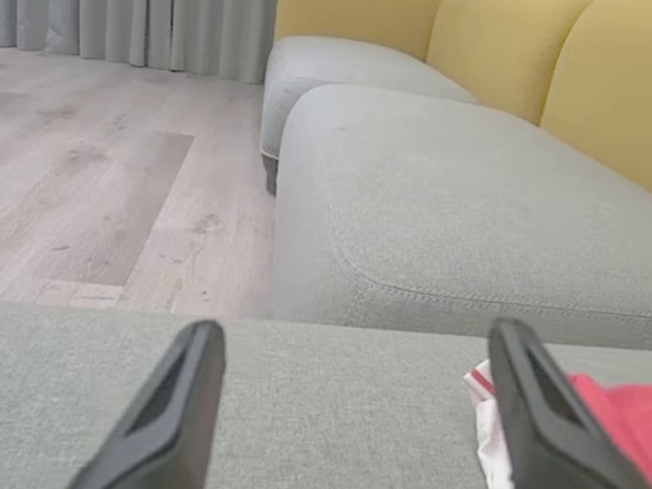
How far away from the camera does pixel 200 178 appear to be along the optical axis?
1876 mm

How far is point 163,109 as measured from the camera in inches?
104.32

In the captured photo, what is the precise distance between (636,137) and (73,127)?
5.491ft

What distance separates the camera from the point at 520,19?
179.4 centimetres

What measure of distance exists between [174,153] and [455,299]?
1.628 meters

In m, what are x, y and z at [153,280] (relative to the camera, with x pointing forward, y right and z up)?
(1.260, -0.318, -0.067)

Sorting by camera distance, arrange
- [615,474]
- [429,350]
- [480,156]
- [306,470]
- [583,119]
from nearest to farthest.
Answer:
[615,474] < [306,470] < [429,350] < [480,156] < [583,119]

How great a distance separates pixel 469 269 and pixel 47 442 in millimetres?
425

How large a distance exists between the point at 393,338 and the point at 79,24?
11.314ft

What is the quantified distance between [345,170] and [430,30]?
200.1 centimetres

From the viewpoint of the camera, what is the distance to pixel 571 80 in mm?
1496

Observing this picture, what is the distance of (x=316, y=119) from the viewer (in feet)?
4.002

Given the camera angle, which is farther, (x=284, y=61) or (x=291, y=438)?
(x=284, y=61)

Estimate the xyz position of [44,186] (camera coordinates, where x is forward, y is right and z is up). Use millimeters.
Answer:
(1644, -671, 137)

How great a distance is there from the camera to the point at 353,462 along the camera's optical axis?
27.5cm

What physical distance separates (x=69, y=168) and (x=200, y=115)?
93.5 cm

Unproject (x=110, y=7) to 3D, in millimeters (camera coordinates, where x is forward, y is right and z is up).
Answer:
(3403, -1051, 1159)

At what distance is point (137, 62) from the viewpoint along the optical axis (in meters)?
3.498

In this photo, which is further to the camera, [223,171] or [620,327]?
[223,171]

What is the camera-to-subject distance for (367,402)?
0.323 m

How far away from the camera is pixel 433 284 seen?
590 millimetres

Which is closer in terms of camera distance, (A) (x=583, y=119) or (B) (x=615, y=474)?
(B) (x=615, y=474)

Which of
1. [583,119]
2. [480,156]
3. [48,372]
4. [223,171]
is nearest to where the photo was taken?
[48,372]
